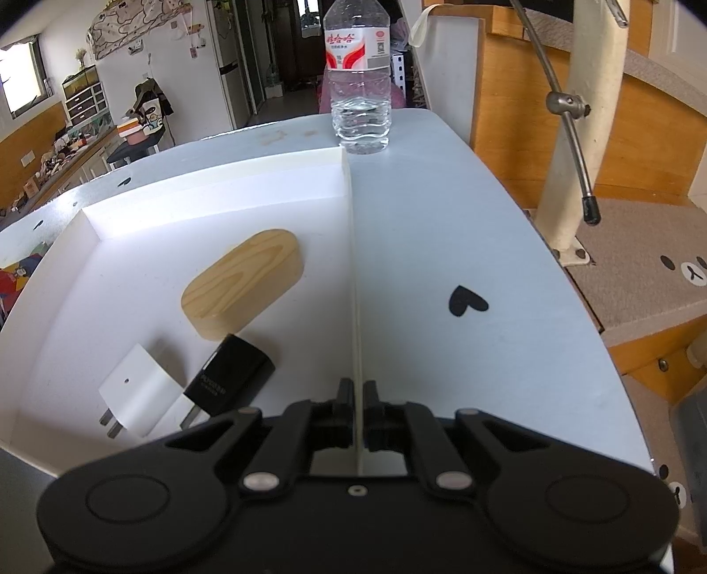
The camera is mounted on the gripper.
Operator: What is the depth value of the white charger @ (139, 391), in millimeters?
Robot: about 144 millimeters
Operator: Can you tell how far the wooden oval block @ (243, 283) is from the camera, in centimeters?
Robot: about 19.3 centimeters
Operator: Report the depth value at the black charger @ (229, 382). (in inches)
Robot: about 6.0 inches
